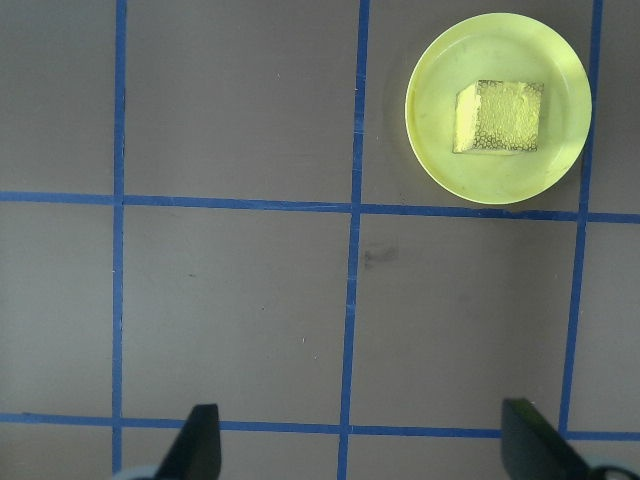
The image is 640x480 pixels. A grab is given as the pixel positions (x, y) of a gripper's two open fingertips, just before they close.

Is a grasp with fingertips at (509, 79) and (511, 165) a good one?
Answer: Yes

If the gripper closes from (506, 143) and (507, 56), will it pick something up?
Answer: No

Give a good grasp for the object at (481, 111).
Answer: [[484, 164], [511, 78]]

